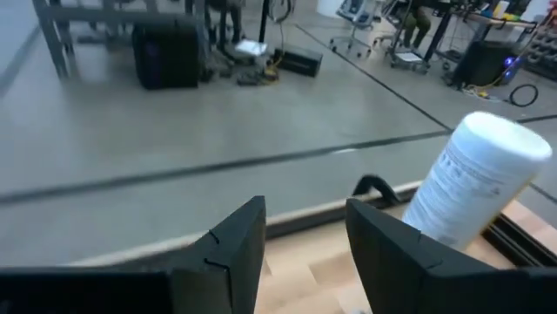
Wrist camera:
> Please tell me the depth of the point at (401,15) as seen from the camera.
Roughly 405.4 centimetres.
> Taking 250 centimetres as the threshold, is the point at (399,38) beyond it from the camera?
Yes
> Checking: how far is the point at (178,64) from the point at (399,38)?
Estimated: 358.3 centimetres.
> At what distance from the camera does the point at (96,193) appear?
Roughly 156.1 centimetres.
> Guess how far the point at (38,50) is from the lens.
Estimated at 281.2 centimetres.
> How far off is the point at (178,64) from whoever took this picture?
Close to 248.4 centimetres.
